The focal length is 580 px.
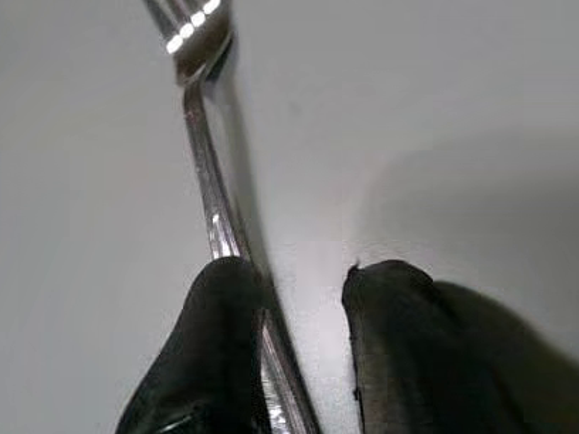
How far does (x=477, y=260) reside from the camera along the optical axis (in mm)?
102

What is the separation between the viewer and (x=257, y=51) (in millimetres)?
165

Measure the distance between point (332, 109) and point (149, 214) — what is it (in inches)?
2.63

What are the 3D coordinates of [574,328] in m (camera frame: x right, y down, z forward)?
(0.043, 0.017, 0.090)

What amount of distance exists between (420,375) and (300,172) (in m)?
0.075

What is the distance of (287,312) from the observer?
0.406 feet

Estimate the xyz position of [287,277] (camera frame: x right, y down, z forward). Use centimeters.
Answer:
(-0.1, 1.3, 12.7)

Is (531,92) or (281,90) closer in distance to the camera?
(531,92)

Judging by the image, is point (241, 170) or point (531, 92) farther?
point (241, 170)

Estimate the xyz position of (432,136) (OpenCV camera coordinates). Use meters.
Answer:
(0.029, -0.016, 0.118)

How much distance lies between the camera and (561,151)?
100 millimetres

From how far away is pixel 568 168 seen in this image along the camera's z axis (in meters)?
0.099

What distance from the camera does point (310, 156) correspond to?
137mm

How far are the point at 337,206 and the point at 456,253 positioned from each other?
1.19 inches

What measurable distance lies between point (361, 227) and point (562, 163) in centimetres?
3.9

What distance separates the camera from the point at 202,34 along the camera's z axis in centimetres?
18.2

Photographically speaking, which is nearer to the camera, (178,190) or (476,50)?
(476,50)

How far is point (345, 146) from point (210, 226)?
4.1cm

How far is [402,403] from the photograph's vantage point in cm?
6.7

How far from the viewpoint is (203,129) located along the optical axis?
163mm
